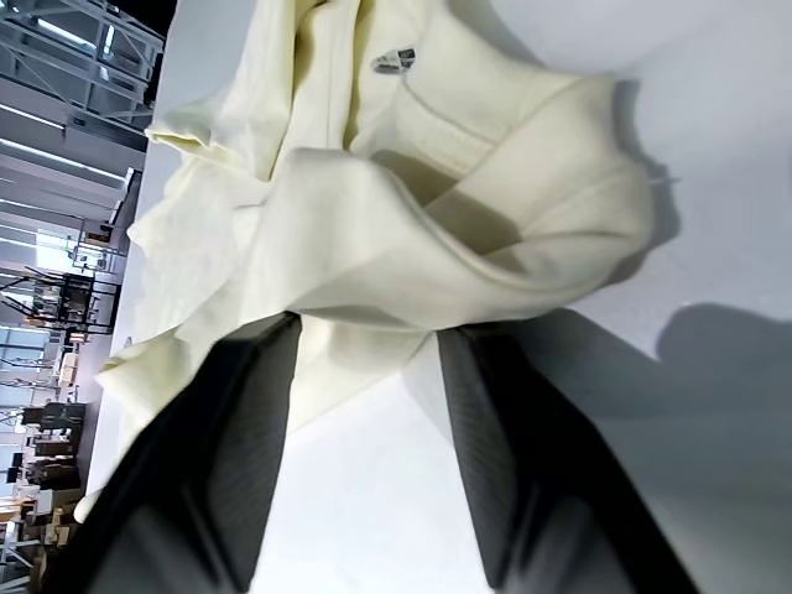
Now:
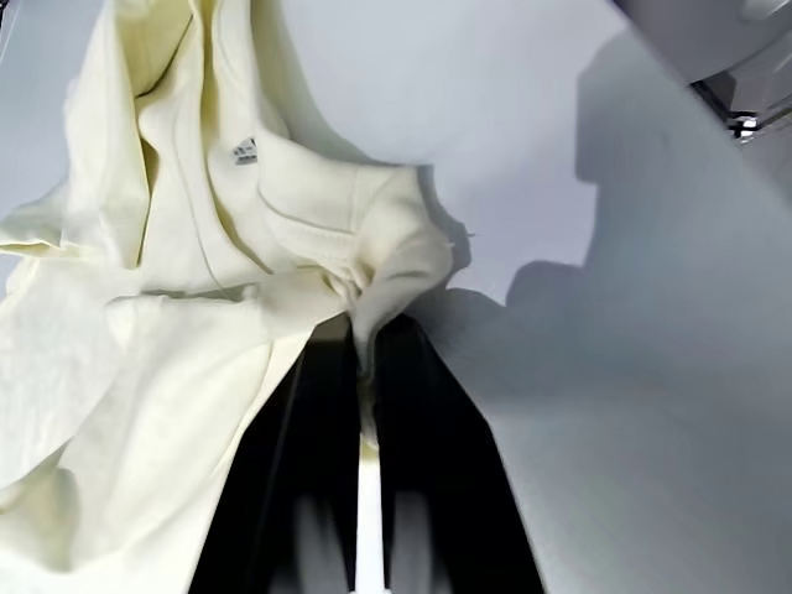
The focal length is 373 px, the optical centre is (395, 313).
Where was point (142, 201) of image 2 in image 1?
[284, 117]
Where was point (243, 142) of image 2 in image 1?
[384, 55]
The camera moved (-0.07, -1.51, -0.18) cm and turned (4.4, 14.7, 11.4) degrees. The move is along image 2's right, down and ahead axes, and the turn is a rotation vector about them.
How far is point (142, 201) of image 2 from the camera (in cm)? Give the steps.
Same point in image 1: (284, 117)
Lens distortion: small
Without the rotation = (284, 117) rotated by (-4.4, -14.7, -11.4) degrees = (136, 167)
Disparity in y = 167 - 201 = -34 px
Pixels from centre = 167 - 313 = -146 px
Depth = (focal length * move down - pixels from centre * move ahead) / disparity = (373 * (-1.51) - (-146) * (-0.18)) / (-34) = (-563.23 - 26.28) / (-34) = -589.51 / (-34) = 17.3 cm
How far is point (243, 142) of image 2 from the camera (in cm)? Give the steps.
Same point in image 1: (384, 55)
Lens distortion: small
Without the rotation = (384, 55) rotated by (-4.4, -14.7, -11.4) degrees = (239, 99)
Disparity in y = 99 - 142 = -43 px
Pixels from centre = 99 - 313 = -214 px
Depth = (focal length * move down - pixels from centre * move ahead) / disparity = (373 * (-1.51) - (-214) * (-0.18)) / (-43) = (-563.23 - 38.52) / (-43) = -601.75 / (-43) = 14.0 cm
